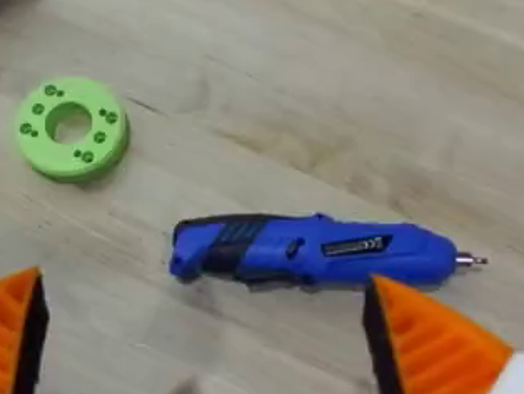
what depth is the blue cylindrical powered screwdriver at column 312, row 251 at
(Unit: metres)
Estimated at 0.427 m.
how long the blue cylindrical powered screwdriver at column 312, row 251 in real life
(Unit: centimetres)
That's around 20.1 cm.
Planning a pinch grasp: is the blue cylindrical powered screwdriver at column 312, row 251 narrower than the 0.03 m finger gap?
no
